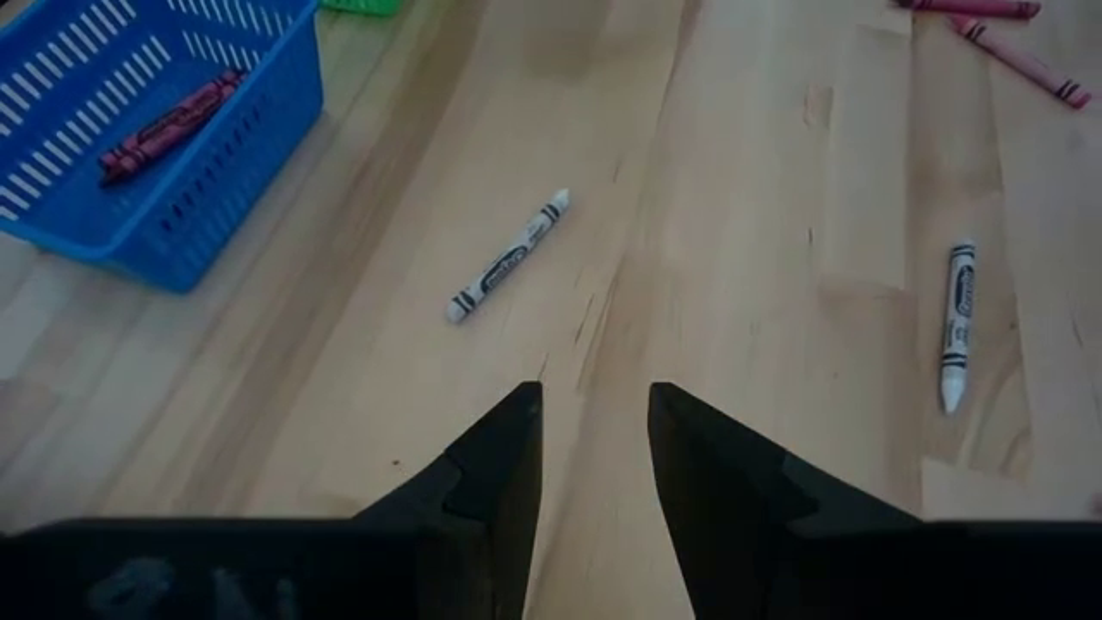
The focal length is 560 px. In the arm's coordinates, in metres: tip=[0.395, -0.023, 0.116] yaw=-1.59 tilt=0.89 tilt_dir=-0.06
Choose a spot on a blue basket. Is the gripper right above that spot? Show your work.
Blue basket: pixel (105, 59)
Where the gripper would land: (568, 523)
Gap right in the picture ≈ -0.226 m
Gap up in the picture ≈ 0.205 m
Picture right, in the arm's axes = (cos(yaw), sin(yaw)) = (cos(-1.59), sin(-1.59)) = (-0.019, -1.000)
Picture up, in the arm's axes = (-sin(yaw), cos(yaw)) = (1.000, -0.019)
Move = gap right · picture right + gap up · picture up = -0.226 · (-0.019, -1.000) + 0.205 · (1.000, -0.019) = (0.209, 0.222) m
Target = tip + move = (0.395, -0.023) + (0.209, 0.222) = (0.604, 0.199) m
Distance to move = √(0.209² + 0.222²) = 0.305 m
Lined up (within 0.02 m)? 0.305 ≥ 0.02, so no
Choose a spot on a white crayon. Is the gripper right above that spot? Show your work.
White crayon: pixel (465, 302)
Where the gripper would land: (568, 523)
Gap right in the picture ≈ -0.044 m
Gap up in the picture ≈ 0.089 m
Picture right, in the arm's axes = (cos(yaw), sin(yaw)) = (cos(-1.59), sin(-1.59)) = (-0.019, -1.000)
Picture up, in the arm's axes = (-sin(yaw), cos(yaw)) = (1.000, -0.019)
Move = gap right · picture right + gap up · picture up = -0.044 · (-0.019, -1.000) + 0.089 · (1.000, -0.019) = (0.090, 0.042) m
Target = tip + move = (0.395, -0.023) + (0.090, 0.042) = (0.485, 0.019) m
Distance to move = √(0.090² + 0.042²) = 0.099 m
Lined up (within 0.02 m)? 0.099 ≥ 0.02, so no
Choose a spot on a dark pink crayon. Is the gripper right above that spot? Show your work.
Dark pink crayon: pixel (1064, 88)
Where the gripper would land: (568, 523)
Gap right in the picture ≈ 0.290 m
Gap up in the picture ≈ 0.237 m
Picture right, in the arm's axes = (cos(yaw), sin(yaw)) = (cos(-1.59), sin(-1.59)) = (-0.019, -1.000)
Picture up, in the arm's axes = (-sin(yaw), cos(yaw)) = (1.000, -0.019)
Move = gap right · picture right + gap up · picture up = 0.290 · (-0.019, -1.000) + 0.237 · (1.000, -0.019) = (0.231, -0.295) m
Target = tip + move = (0.395, -0.023) + (0.231, -0.295) = (0.626, -0.318) m
Distance to move = √(0.231² + (-0.295)²) = 0.375 m
Lined up (within 0.02 m)? 0.375 ≥ 0.02, so no
